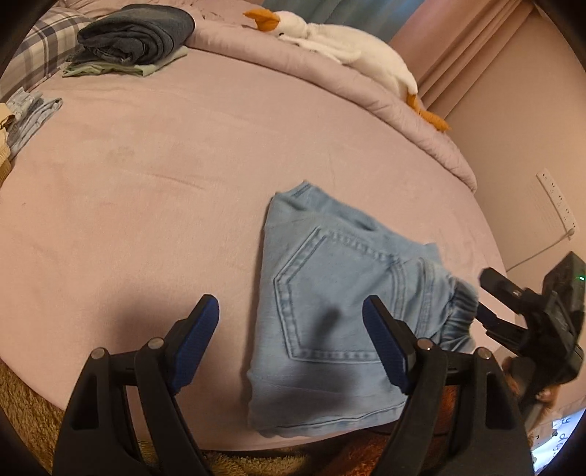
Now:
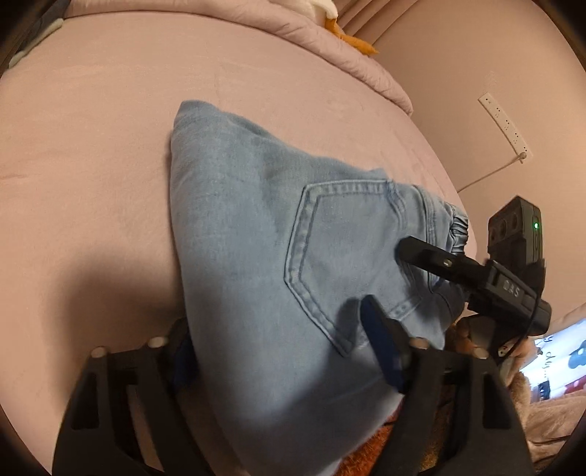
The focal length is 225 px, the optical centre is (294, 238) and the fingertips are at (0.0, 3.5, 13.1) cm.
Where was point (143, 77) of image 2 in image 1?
[277, 145]
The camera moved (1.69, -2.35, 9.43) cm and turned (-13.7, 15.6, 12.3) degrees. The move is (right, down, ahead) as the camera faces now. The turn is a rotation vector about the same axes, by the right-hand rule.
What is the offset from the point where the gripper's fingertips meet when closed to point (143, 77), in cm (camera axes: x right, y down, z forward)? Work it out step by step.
In image 1: (277, 145)
Lens distortion: too large to triangulate
Depth ≈ 12.6 cm
Right of the camera ≈ -13.5 cm
Down from the camera ≈ -14.4 cm
Offset = (right, down, depth) - fingertips = (-13.5, -14.4, 12.6) - (0.0, 3.5, 13.1) = (-13.5, -17.9, -0.5) cm
Would the fingertips close on that exact spot? no
